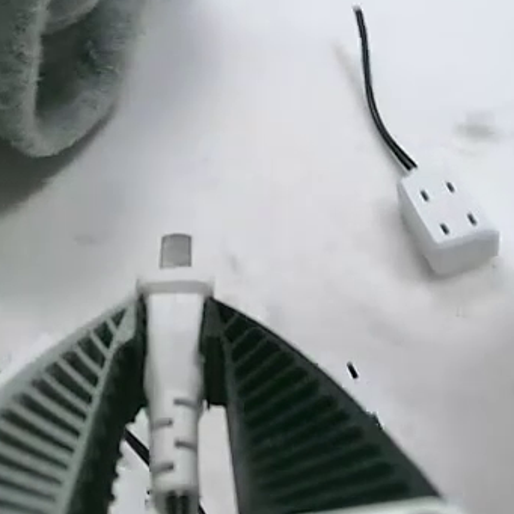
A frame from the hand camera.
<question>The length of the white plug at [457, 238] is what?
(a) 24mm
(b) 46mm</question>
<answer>b</answer>
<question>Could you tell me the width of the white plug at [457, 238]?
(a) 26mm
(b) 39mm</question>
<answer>a</answer>
